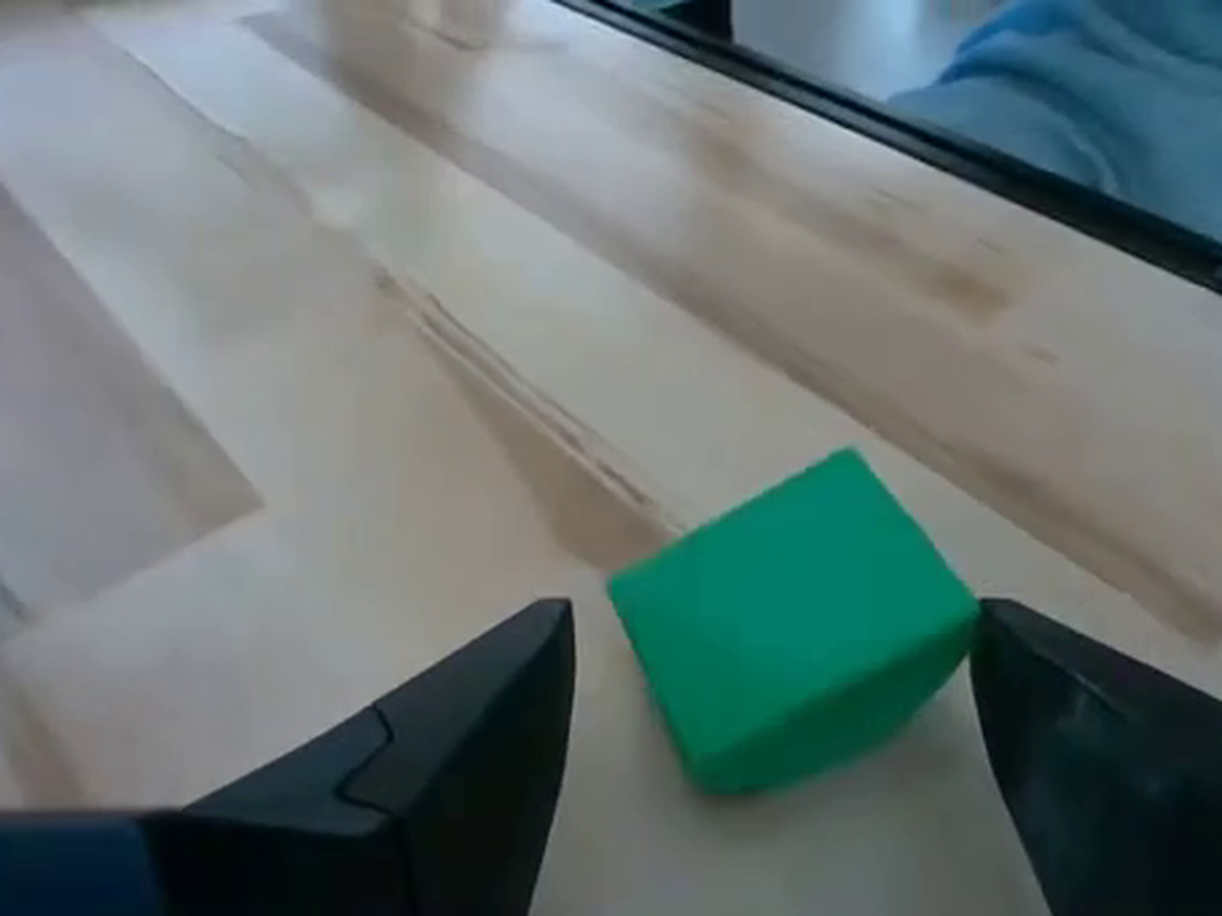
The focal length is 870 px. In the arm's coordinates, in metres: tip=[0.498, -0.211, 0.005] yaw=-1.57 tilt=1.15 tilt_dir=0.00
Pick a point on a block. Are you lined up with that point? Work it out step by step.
Block: at (785, 616)
Where the gripper would land, going straight down: (784, 643)
Error right in the picture ≈ -0.001 m
Error up in the picture ≈ -0.002 m
Picture right, in the arm's axes = (cos(yaw), sin(yaw)) = (cos(-1.57), sin(-1.57)) = (0.001, -1.000)
Picture up, in the arm's axes = (-sin(yaw), cos(yaw)) = (1.000, 0.001)
Move = error right × picture right + error up × picture up = -0.001 × (0.001, -1.000) + (-0.002) × (1.000, 0.001) = (-0.002, 0.001) m
New position = tip + move = (0.498, -0.211) + (-0.002, 0.001) = (0.496, -0.210) m
Distance to move = √((-0.002)² + 0.001²) = 0.002 m
Lined up (within 0.02 m)? 0.002 < 0.02, so yes
